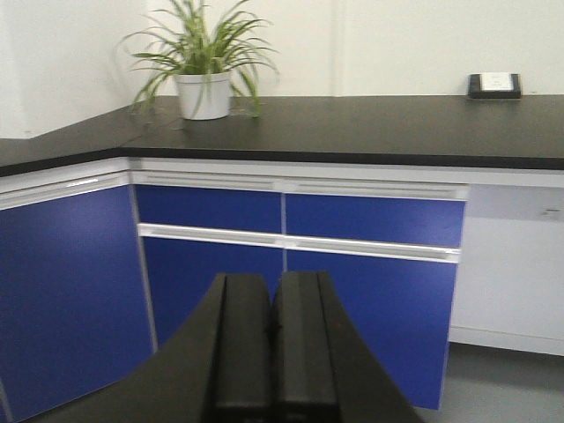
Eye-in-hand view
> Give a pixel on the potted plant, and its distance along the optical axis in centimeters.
(x=207, y=74), 114.4 cm
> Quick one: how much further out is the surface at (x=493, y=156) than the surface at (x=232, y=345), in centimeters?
74.0 cm
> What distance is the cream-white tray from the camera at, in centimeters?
Cream-white tray not found
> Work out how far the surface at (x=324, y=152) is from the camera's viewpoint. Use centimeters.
90.4 cm
